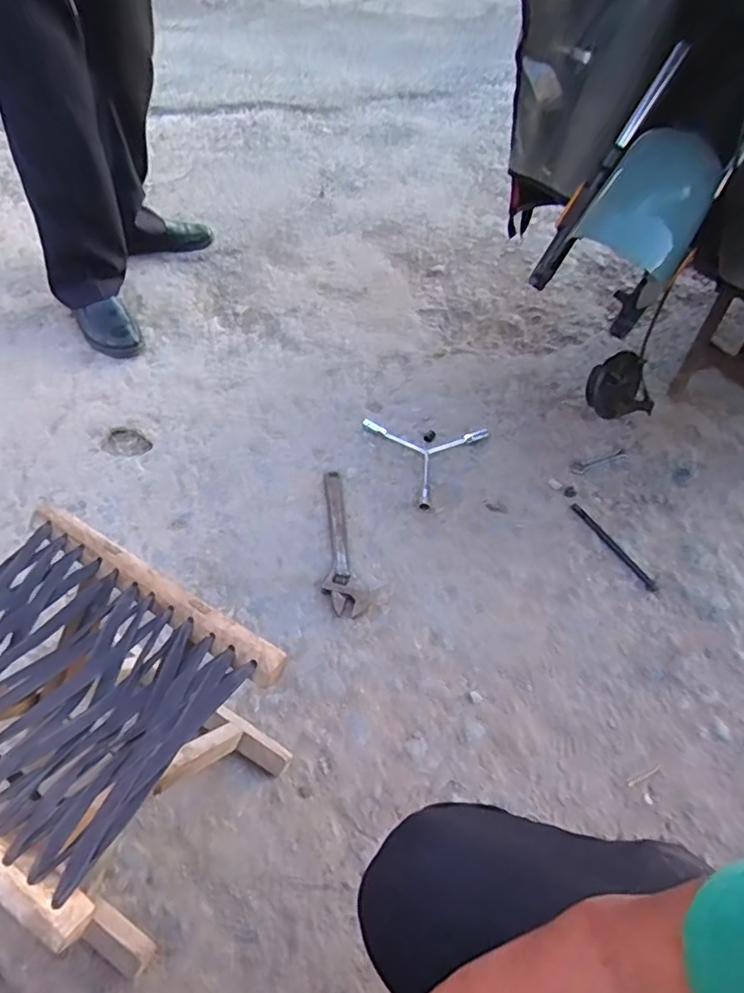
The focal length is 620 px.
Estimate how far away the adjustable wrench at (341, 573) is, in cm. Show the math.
Edge pixels: (325, 474), (359, 616)
True size across the line of sight: about 23.5 cm
Size in pixels = sqrt((359 - 325)^2 + (616 - 474)^2) = 146 px
Distance = focal length * true size / size in pixels = 620 * 23.5 / 146 = 99.8 cm
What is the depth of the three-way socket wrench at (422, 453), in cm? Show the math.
Edge pixels: (365, 431), (488, 431)
True size across the line of sight: about 22.7 cm
Size in pixels = 488 - 365 = 123 px
Distance = focal length * true size / size in pixels = 620 * 22.7 / 123 = 114.4 cm
